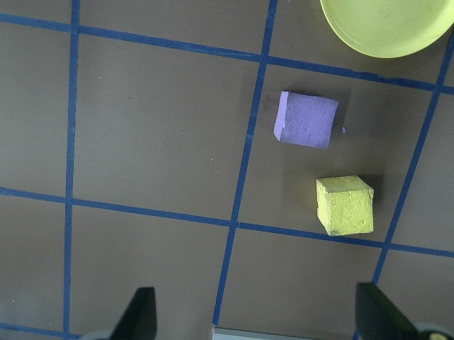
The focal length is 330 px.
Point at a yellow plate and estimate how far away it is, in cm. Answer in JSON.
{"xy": [381, 28], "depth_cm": 40.8}
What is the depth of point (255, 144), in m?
0.458
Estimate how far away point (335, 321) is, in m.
0.547
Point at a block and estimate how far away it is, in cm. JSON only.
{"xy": [344, 197], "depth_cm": 41.5}
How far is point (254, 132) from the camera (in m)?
0.454
